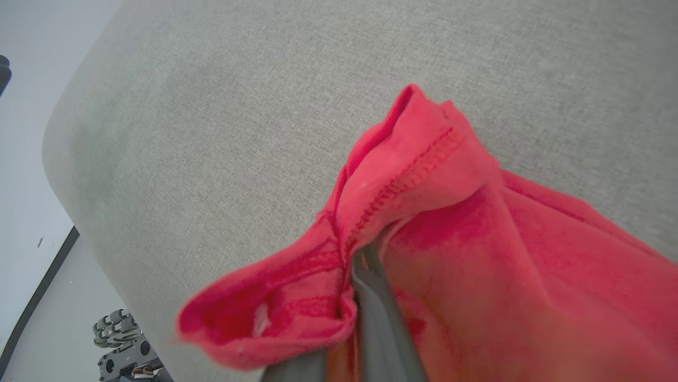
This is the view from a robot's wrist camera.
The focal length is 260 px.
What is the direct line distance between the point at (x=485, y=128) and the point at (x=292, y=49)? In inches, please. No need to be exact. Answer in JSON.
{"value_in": 6}
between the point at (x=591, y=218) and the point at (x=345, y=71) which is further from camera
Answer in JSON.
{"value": "point at (x=345, y=71)"}
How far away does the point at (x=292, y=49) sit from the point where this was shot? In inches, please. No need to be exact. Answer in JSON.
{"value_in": 8}
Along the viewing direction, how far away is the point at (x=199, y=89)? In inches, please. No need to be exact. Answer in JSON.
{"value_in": 9}
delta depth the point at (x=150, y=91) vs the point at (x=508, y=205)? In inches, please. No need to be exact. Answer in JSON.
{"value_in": 6}
